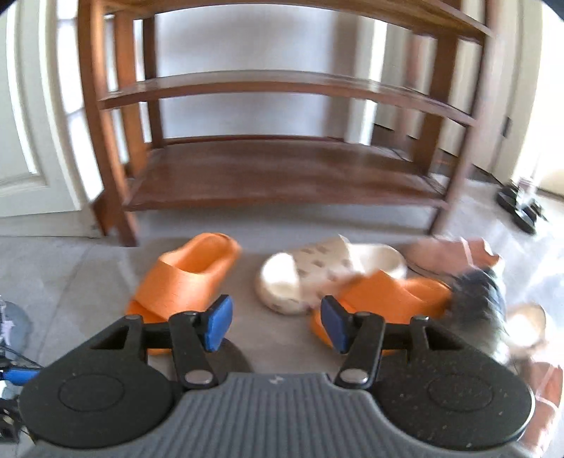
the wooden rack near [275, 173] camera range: 499 mm
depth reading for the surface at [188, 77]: 382 mm
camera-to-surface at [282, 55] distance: 576 mm
